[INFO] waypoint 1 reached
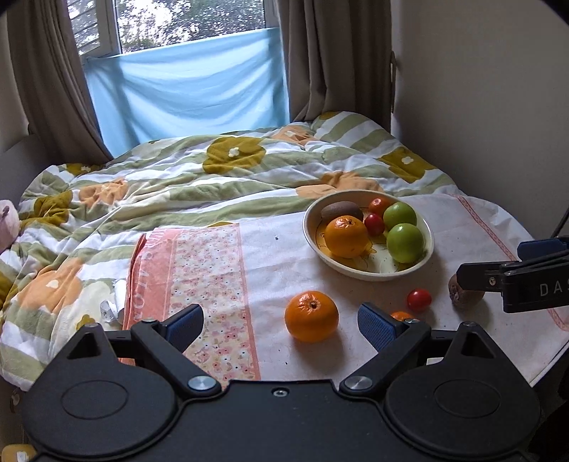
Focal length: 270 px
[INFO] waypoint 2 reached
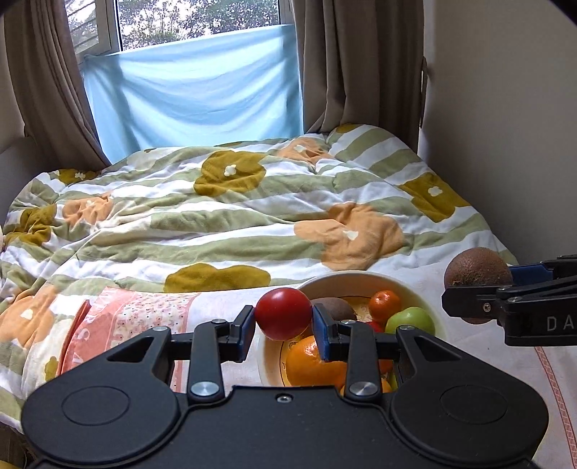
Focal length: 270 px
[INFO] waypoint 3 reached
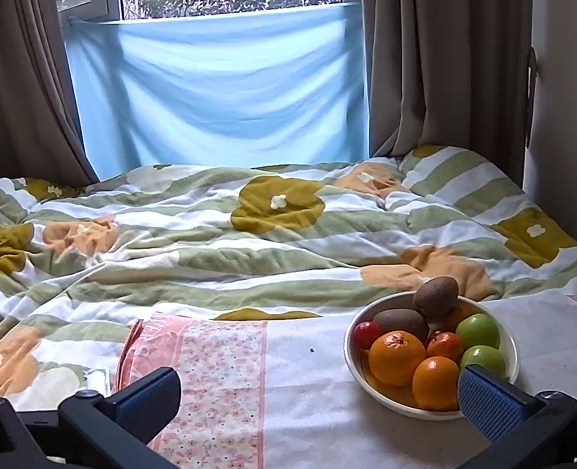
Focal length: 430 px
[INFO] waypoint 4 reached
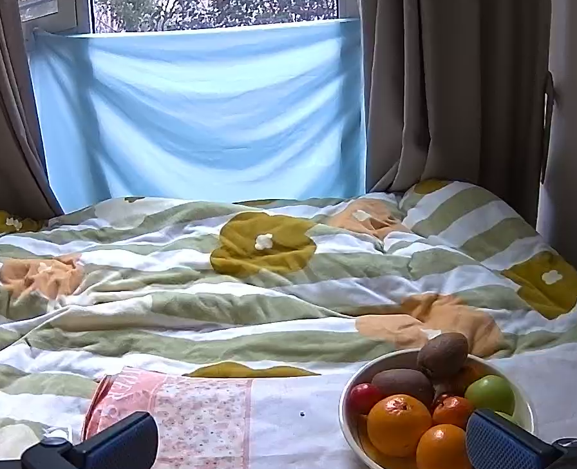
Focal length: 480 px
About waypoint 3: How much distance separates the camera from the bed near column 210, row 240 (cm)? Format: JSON {"result_cm": 110.8}
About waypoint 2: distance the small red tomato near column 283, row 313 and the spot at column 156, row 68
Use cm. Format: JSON {"result_cm": 146.9}
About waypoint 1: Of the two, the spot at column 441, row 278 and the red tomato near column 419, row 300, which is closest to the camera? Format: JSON {"result": "red tomato near column 419, row 300"}
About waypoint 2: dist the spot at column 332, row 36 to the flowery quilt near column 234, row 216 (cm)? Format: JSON {"result_cm": 83.9}
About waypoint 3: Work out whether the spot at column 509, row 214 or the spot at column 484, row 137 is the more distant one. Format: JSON {"result": "spot at column 484, row 137"}
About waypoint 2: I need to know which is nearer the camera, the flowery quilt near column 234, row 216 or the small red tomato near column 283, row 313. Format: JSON {"result": "small red tomato"}
